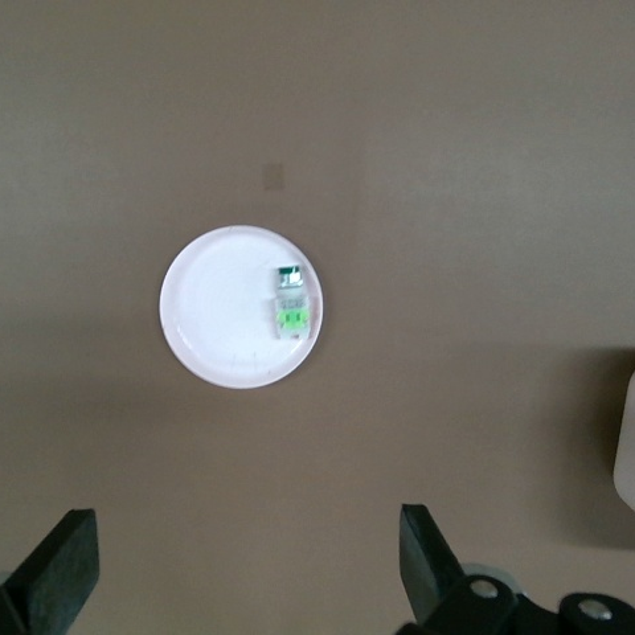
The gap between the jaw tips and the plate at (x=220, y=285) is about 446 mm.
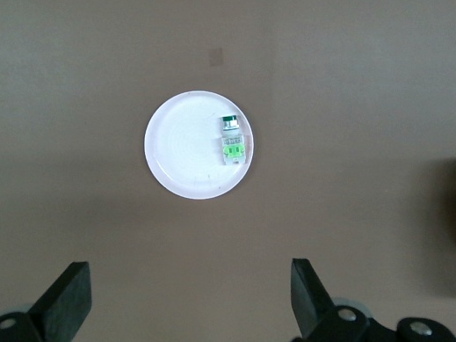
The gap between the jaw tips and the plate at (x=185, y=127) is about 432 mm.
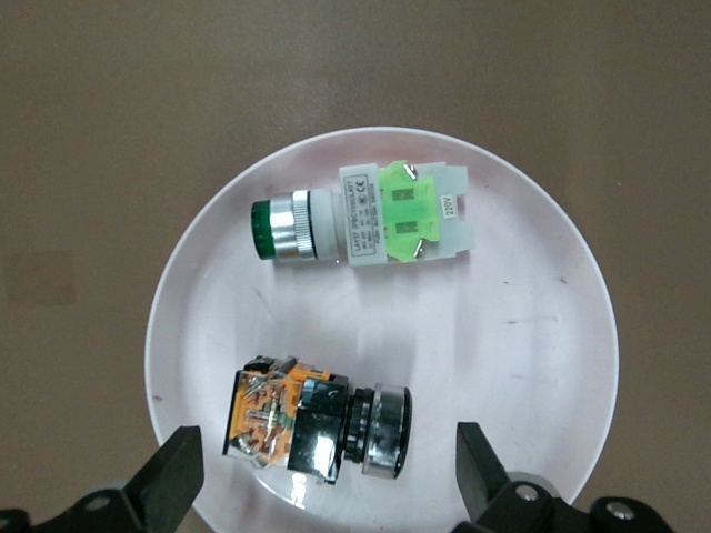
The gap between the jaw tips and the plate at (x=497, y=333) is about 81 mm.
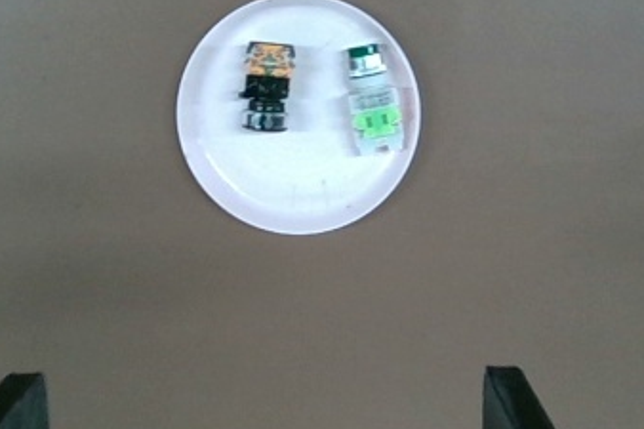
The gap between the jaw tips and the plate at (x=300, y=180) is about 420 mm.
